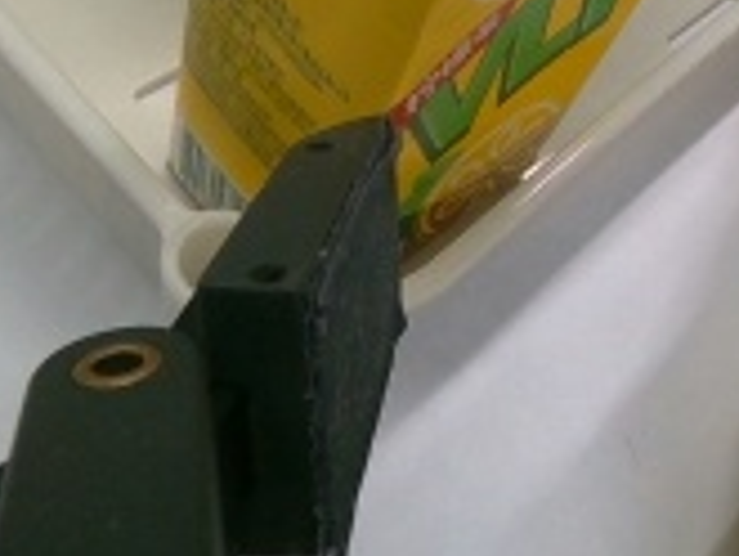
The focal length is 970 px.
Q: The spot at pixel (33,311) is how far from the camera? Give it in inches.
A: Looks like 6.9 inches.
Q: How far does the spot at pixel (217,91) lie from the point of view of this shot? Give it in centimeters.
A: Roughly 15.1 centimeters.
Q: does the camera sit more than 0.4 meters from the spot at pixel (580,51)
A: Nope.
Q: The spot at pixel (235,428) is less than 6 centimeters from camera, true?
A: Nope.
